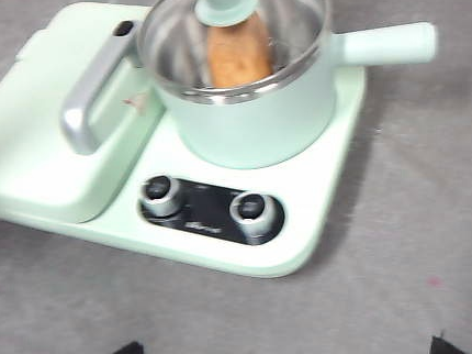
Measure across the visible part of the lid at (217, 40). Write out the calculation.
Physical span ~ 14.9 cm
Endpoints: (138, 40), (321, 40)
Span in the image = 321 - 138 = 183 px
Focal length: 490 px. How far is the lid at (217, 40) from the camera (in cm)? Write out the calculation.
Distance = focal length * physical span / span in the image = 490 * 14.9 / 183 = 39.9 cm
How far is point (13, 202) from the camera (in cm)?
43.2
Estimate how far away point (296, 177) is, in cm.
42.5
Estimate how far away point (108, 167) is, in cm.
43.1
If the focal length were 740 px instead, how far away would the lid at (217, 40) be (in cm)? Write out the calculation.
Distance = focal length * physical span / span in the image = 740 * 14.9 / 183 = 60.3 cm
